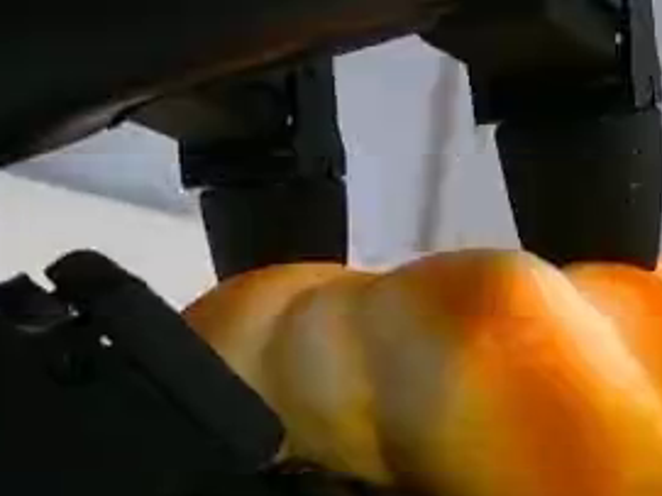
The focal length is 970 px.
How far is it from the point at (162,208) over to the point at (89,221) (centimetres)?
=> 3.7 cm
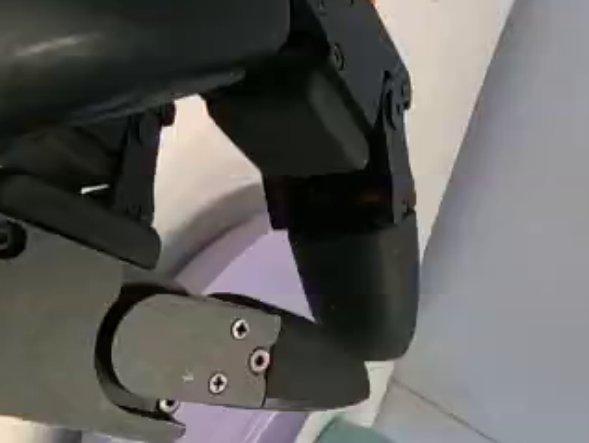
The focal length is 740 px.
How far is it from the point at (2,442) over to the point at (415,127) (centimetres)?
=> 30.9 cm
